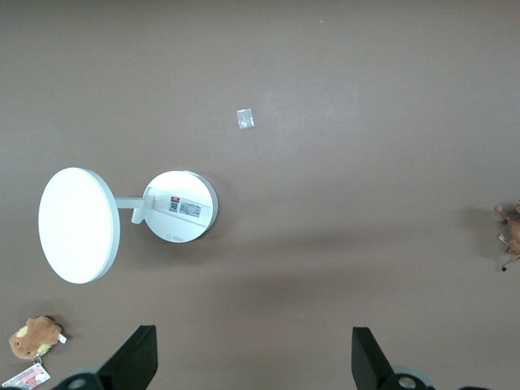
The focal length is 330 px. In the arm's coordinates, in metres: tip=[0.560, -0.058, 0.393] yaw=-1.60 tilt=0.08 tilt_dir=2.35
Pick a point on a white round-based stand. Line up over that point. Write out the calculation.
White round-based stand: pixel (180, 205)
Spot straight below the gripper: (283, 211)
Gap right in the image ≈ -0.167 m
Gap up in the image ≈ 0.016 m
Image right, in the arm's axes = (cos(yaw), sin(yaw)) = (cos(-1.60), sin(-1.60)) = (-0.029, -1.000)
Image up, in the arm's axes = (-sin(yaw), cos(yaw)) = (1.000, -0.029)
Move = gap right · image right + gap up · image up = -0.167 · (-0.029, -1.000) + 0.016 · (1.000, -0.029) = (0.021, 0.167) m
Goal = tip + move = (0.560, -0.058) + (0.021, 0.167) = (0.581, 0.109) m
Distance to move = √(0.021² + 0.167²) = 0.168 m
Lined up before the move (within 0.02 m)? 0.168 ≥ 0.02, so no
